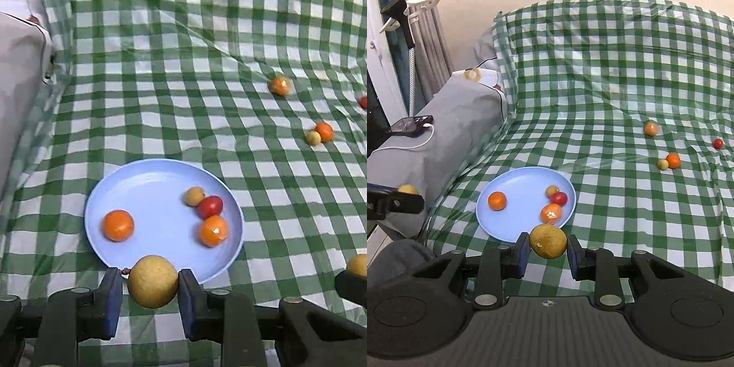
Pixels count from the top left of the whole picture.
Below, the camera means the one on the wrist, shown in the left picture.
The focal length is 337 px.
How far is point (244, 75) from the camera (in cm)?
66.4
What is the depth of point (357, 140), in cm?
57.0
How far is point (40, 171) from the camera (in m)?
0.475
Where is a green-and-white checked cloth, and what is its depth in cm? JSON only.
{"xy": [251, 7], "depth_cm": 64.1}
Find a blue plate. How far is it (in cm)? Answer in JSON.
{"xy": [156, 183], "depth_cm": 47.0}
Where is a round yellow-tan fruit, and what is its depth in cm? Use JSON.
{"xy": [153, 281], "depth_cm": 14.0}
